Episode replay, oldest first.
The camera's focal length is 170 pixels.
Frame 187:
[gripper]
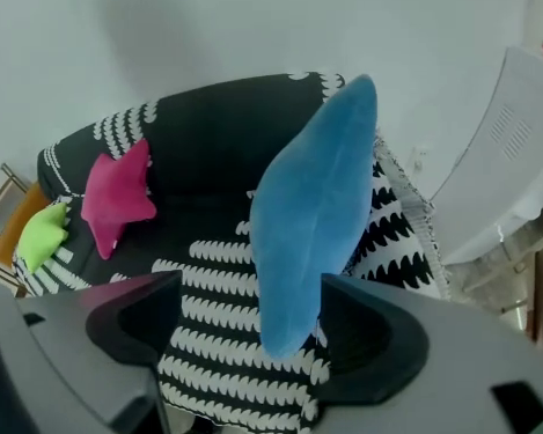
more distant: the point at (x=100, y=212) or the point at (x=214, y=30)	The point at (x=100, y=212).
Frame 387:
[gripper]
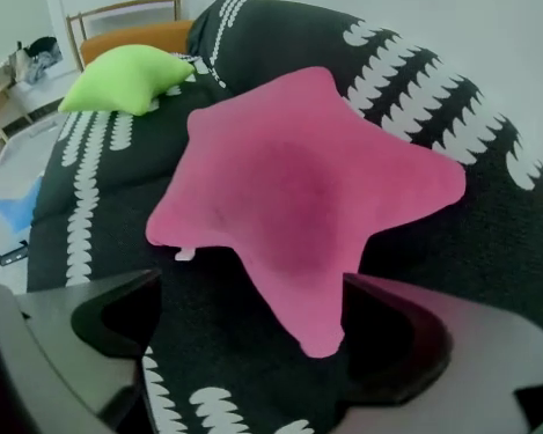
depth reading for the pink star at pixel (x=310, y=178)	12.2 centimeters.
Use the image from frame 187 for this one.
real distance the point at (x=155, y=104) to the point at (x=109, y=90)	20.0 centimeters.
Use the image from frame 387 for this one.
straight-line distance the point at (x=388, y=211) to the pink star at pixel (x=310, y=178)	7.4 centimeters.
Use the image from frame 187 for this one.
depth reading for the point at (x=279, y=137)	38.4 centimeters.
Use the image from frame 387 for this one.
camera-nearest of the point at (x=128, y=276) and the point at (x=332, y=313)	The point at (x=128, y=276).
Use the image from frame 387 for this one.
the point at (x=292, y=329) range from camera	14.7 centimeters.
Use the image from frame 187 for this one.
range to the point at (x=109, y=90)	31.0 centimeters.
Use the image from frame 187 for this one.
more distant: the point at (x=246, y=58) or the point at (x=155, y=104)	The point at (x=155, y=104).
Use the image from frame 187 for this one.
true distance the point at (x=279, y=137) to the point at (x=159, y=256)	42.5 centimeters.
